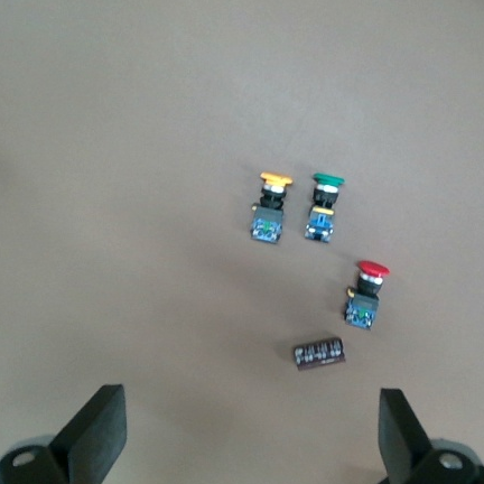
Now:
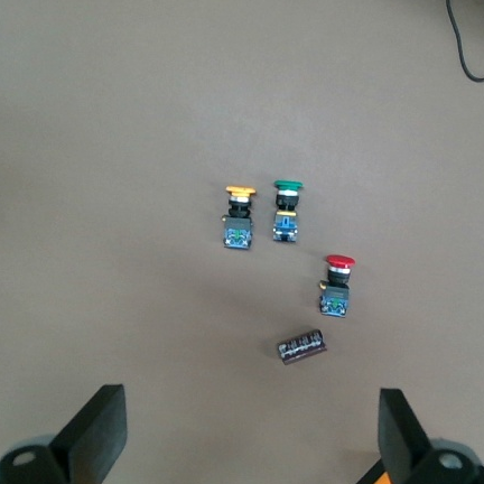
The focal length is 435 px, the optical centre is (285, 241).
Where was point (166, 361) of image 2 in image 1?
[173, 350]
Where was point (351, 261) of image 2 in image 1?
[384, 270]
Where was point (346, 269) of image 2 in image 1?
[379, 279]
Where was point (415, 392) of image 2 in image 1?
[431, 416]
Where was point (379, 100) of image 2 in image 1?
[440, 98]
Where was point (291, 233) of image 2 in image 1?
[326, 233]
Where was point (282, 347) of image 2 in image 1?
[299, 352]
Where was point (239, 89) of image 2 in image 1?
[288, 66]
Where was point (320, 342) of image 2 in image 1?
[340, 352]
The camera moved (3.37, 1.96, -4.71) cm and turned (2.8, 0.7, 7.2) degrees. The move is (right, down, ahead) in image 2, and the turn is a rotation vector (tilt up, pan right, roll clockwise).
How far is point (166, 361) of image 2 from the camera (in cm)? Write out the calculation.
Match in image 1: (173, 350)
Lens distortion: small
Without the rotation = (173, 350) rotated by (-2.8, -0.7, -7.2) degrees = (182, 387)
Shift in y = 387 − 361 = 26 px
Pixels from centre = 387 − 241 = 146 px
Depth = (focal length × move down − pixels from centre × move ahead) / shift = (435 × 1.96 − 146 × (-4.71)) / 26 = (852.6 − (-687.66)) / 26 = 1540.26 / 26 = 59.2 cm
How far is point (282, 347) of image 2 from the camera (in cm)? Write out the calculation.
Match in image 1: (299, 352)
Lens distortion: small
Without the rotation = (299, 352) rotated by (-2.8, -0.7, -7.2) degrees = (309, 372)
Shift in x = 309 − 282 = 27 px
Pixels from centre = 309 − 285 = 24 px
Depth = (focal length × move right − pixels from centre × move ahead) / shift = (435 × 3.37 − 24 × (-4.71)) / 27 = (1465.95 − (-113.04)) / 27 = 1578.99 / 27 = 58.5 cm
